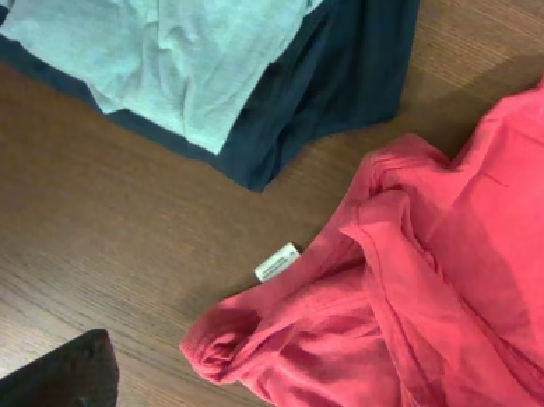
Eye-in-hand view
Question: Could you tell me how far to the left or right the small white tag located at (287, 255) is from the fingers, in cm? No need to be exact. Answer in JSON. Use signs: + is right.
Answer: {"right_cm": -4}

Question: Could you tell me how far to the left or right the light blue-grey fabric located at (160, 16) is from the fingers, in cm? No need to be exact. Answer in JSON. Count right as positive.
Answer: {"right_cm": -9}

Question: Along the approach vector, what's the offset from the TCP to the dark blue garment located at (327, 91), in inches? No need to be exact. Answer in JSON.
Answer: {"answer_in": 8}

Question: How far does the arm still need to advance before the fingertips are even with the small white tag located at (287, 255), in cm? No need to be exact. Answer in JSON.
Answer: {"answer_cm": 19}

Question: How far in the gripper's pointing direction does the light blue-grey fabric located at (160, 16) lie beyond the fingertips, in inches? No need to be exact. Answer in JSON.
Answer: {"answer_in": 7}

